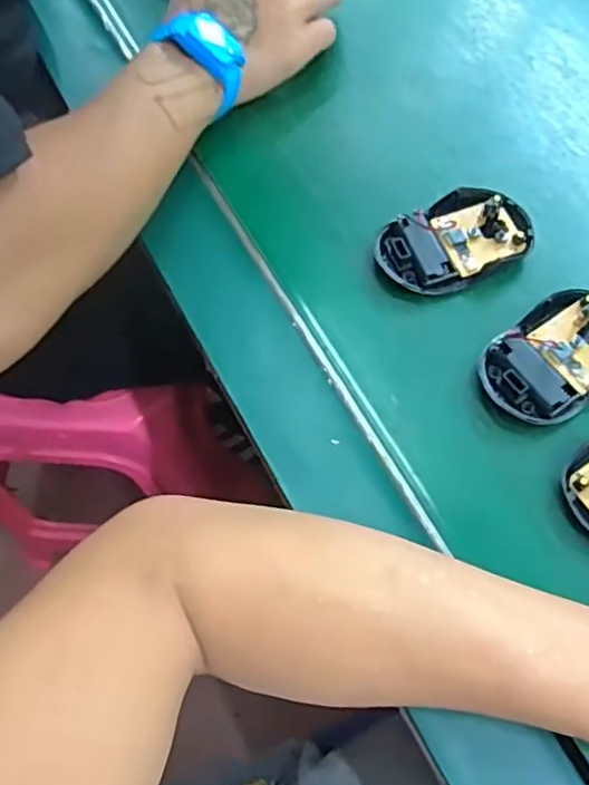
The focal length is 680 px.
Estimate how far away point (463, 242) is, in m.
0.40
